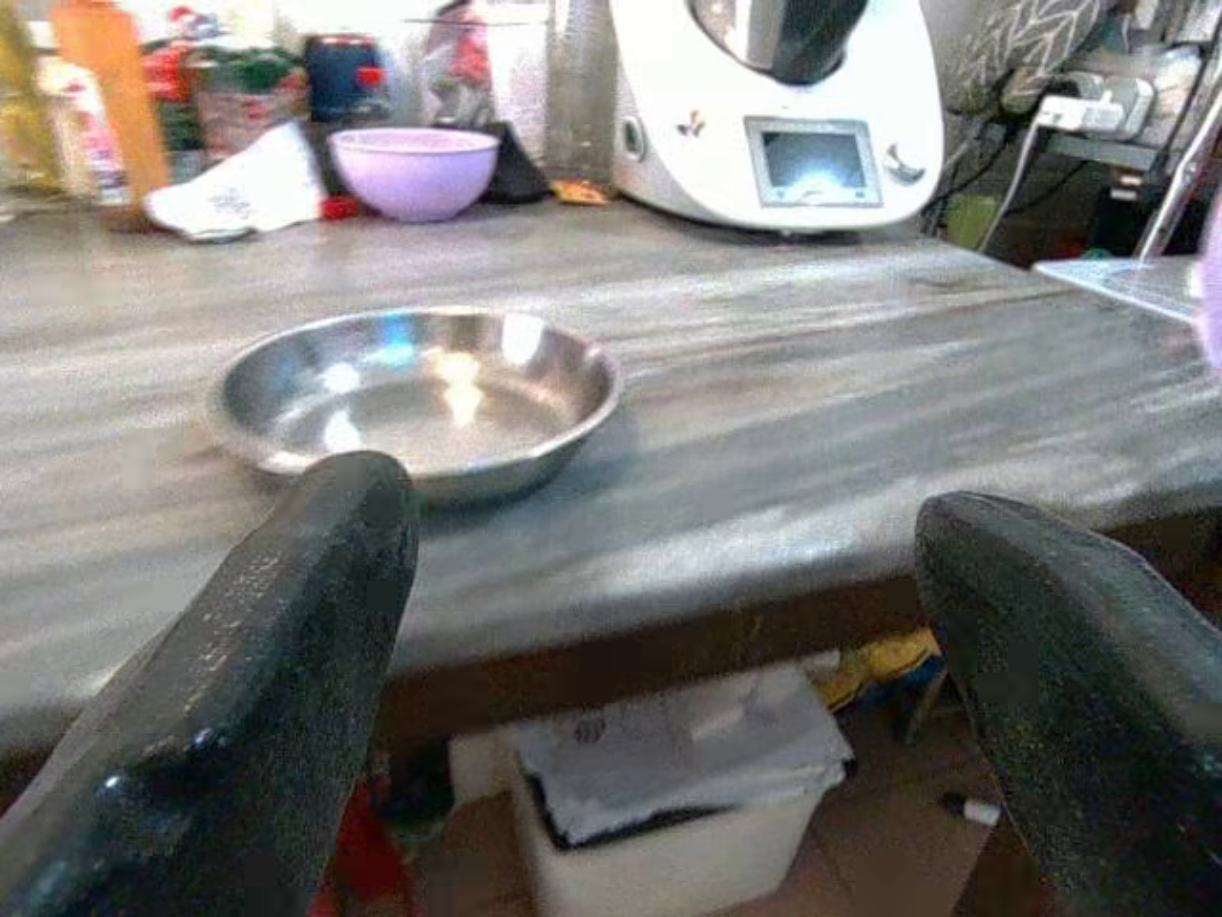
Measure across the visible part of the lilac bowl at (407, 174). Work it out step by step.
True size ≈ 12.3 cm
Endpoints: (340, 174), (491, 174)
Size in the image = 491 − 340 = 151 px
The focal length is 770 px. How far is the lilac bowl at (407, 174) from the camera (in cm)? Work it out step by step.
Distance = focal length × true size ÷ size in the image = 770 × 12.3 ÷ 151 = 62.7 cm
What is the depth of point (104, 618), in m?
0.233
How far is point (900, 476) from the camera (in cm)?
33.3
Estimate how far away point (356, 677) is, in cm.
8.0
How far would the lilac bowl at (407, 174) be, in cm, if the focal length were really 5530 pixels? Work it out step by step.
Distance = focal length × true size ÷ size in the image = 5530 × 12.3 ÷ 151 = 450.5 cm
